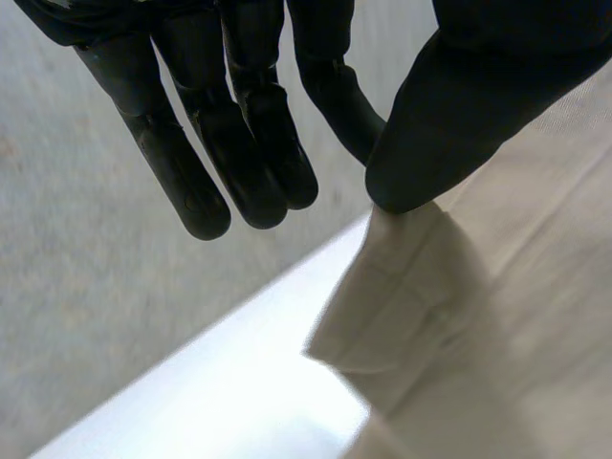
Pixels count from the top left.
The depth of pixel (54, 283) is 22in.
Pixel (163, 280) is at a depth of 25in.
Looking at pixel (81, 413) and pixel (357, 165), the one further back is pixel (357, 165).
Relative to pixel (251, 360), pixel (113, 270) is further back by 4in.
